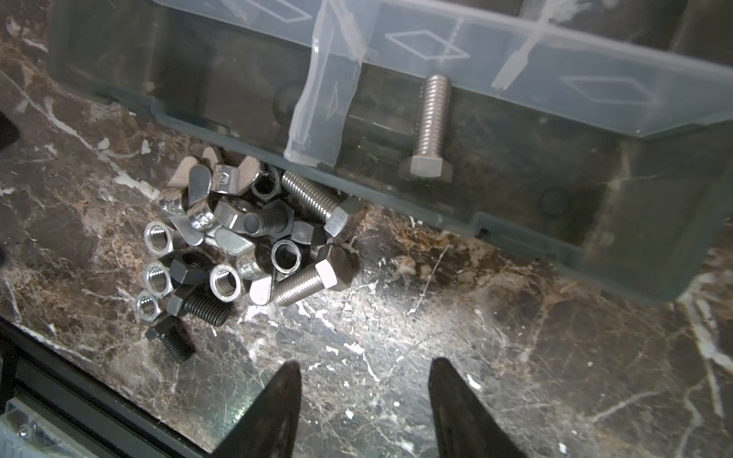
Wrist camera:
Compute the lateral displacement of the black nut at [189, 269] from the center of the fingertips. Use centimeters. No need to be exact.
left 11 cm
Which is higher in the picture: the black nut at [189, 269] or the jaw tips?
the black nut at [189, 269]
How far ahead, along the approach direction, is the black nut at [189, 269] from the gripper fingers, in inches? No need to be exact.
~3 in
